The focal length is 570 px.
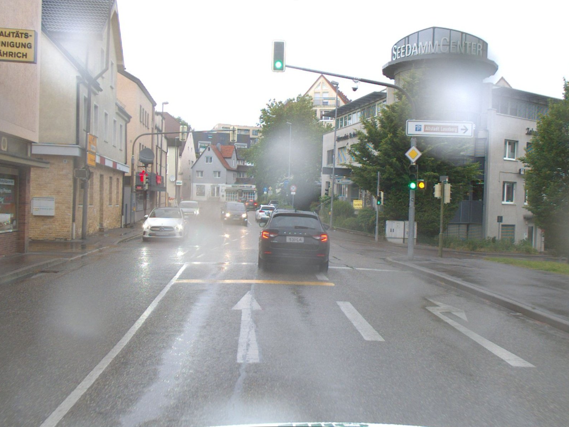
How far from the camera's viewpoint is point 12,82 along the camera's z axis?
1507 cm

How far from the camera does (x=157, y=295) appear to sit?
997 centimetres

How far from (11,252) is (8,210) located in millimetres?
1337

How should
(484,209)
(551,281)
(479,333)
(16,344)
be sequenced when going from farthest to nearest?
(484,209) → (551,281) → (479,333) → (16,344)

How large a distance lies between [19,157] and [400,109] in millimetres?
26772

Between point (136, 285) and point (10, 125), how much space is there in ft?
22.2

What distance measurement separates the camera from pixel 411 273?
50.0 ft

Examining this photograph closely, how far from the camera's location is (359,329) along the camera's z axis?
7.45 meters

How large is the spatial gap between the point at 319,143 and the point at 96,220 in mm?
45533

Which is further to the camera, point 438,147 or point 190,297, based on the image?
point 438,147

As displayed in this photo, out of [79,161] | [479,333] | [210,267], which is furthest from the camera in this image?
[79,161]

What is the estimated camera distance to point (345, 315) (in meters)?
8.45

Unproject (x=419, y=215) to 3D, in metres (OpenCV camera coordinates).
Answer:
(9.04, 0.15, 38.44)

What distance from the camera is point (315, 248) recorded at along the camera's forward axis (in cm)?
1335

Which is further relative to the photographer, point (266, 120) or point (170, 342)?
point (266, 120)

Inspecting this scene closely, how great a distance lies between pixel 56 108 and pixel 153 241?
641cm

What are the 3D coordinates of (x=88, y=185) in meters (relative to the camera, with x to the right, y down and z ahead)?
(-8.00, -1.06, 23.49)

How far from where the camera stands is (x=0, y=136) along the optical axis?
14.9 m

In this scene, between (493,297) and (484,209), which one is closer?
(493,297)

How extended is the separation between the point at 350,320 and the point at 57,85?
18.5m

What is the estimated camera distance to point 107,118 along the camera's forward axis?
29.2 meters

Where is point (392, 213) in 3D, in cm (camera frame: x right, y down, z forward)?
(730, 2, 3858)

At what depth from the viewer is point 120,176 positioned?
3333 cm
